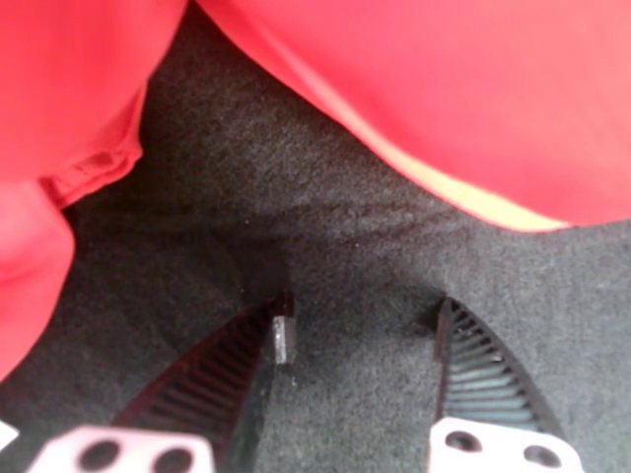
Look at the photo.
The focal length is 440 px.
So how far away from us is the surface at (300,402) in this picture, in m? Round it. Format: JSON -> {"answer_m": 0.13}
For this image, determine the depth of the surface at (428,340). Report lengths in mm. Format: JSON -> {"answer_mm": 131}
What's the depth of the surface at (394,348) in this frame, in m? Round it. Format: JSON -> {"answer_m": 0.13}
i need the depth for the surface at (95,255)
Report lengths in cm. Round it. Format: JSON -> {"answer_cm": 14}
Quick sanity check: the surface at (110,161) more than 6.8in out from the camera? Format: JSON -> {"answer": false}
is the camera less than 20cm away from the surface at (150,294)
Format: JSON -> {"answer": true}
